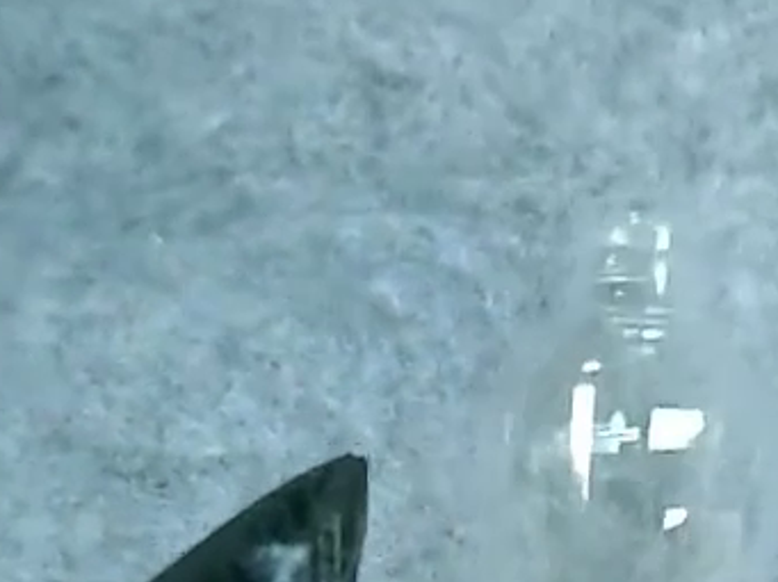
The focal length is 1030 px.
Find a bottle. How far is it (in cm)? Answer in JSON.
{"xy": [630, 482], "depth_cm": 16.4}
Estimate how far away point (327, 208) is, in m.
0.149
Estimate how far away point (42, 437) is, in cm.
16.0
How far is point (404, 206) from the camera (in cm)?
14.9
